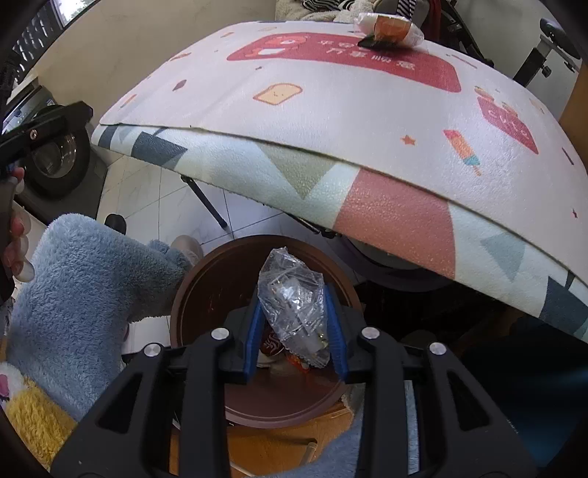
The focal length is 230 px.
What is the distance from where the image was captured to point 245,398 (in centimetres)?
27.2

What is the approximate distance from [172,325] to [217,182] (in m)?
0.22

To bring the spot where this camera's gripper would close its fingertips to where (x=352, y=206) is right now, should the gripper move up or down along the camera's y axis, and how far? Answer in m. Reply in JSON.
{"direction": "up", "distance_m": 0.055}

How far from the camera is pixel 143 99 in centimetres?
28.4

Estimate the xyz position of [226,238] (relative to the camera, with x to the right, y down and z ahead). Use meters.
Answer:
(-0.222, 0.007, 0.714)

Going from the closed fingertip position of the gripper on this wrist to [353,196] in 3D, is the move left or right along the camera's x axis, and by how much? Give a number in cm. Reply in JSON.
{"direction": "right", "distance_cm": 3.7}

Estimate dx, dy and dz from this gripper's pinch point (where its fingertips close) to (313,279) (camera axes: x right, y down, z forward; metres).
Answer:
(0.008, -0.016, -0.021)

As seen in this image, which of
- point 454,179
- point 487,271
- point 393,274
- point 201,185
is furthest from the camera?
point 201,185

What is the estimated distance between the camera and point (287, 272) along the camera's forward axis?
0.11 meters

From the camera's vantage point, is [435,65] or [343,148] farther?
[435,65]

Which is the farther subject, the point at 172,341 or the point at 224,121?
the point at 172,341

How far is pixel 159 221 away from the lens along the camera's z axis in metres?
0.79

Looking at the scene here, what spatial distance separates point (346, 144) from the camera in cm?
15.6

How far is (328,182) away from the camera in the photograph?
14.8 cm

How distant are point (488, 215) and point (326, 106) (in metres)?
0.16

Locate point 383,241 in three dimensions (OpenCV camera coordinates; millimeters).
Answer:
(54, 4, 132)

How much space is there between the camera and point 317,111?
0.586ft

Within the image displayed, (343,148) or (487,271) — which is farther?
(343,148)

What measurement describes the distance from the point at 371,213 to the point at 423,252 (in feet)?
0.13

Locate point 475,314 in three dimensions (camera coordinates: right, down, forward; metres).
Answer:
(0.532, 0.230, 0.476)

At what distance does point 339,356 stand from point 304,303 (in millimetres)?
32

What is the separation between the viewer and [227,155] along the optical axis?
6.83 inches

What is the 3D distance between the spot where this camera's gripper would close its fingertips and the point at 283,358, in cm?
38.7

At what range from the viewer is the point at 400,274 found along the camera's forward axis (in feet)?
1.34

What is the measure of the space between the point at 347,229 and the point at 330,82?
17.3 centimetres

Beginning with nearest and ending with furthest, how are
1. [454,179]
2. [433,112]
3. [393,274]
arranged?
[454,179] < [433,112] < [393,274]

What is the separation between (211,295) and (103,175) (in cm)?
137.7
